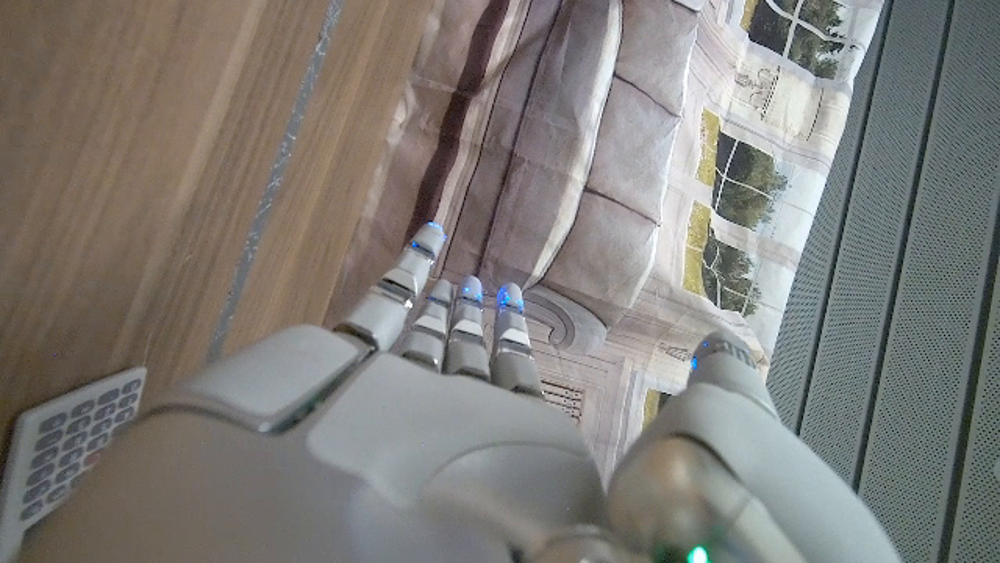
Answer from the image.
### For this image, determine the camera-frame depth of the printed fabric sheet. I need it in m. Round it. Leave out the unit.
0.59

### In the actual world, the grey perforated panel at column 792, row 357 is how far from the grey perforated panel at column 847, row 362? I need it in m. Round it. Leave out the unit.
0.15

